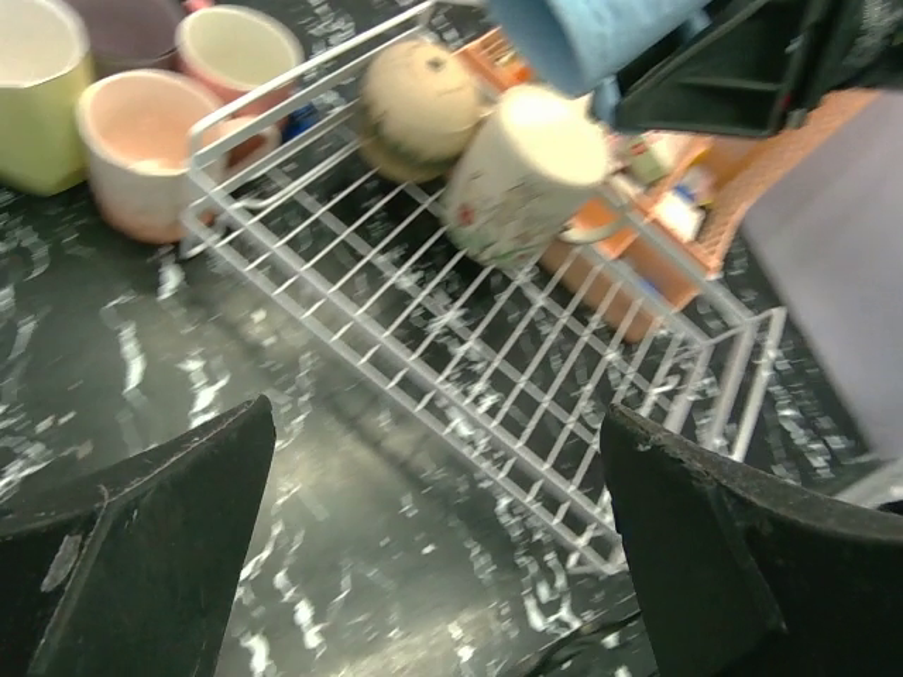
The remaining forward travel before the fingers are even with the light blue mug at 574,43 is 15.3 cm.
Along where the gripper points, the separation between its tips and the yellow mug at 45,52 is 25.6 cm.
Measured left/right from the fingertips, the light blue mug at 574,43 sits 5.4 cm to the right.
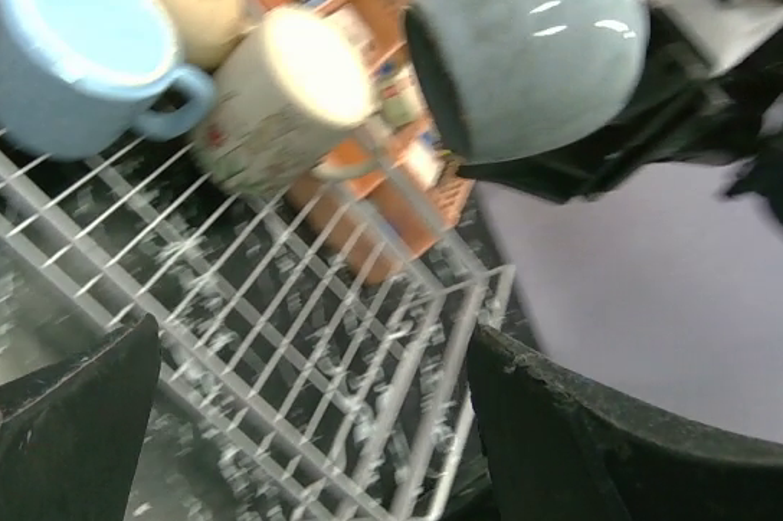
The remaining forward travel before the fingers are even with the light blue mug at 79,51 is 19.8 cm.
Along where the gripper points, the separation between its tips and the cream mug at 294,87 is 24.3 cm.
Measured left/right from the fingertips, the cream mug at 294,87 sits 1.5 cm to the left.
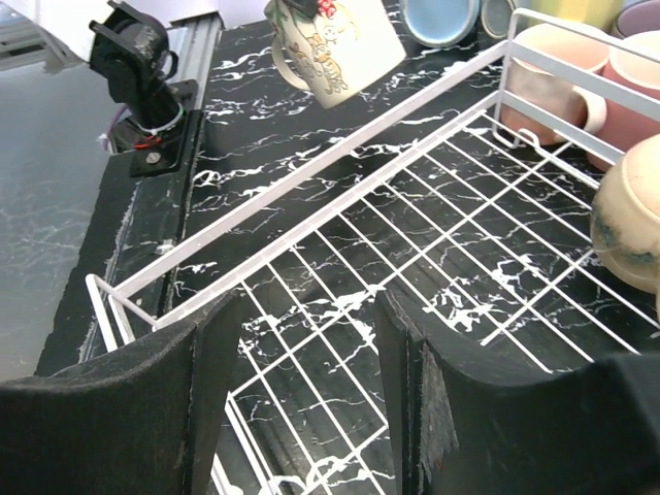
The remaining forward travel before the fingers are even with the tan cup at 562,98 is 25.6 cm.
Measured left/right from the fingertips, the tan cup at 562,98 sits 22.4 cm to the right.
